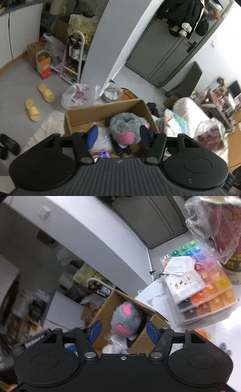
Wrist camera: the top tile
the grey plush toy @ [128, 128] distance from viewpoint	25cm.
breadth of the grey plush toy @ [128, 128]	8cm.
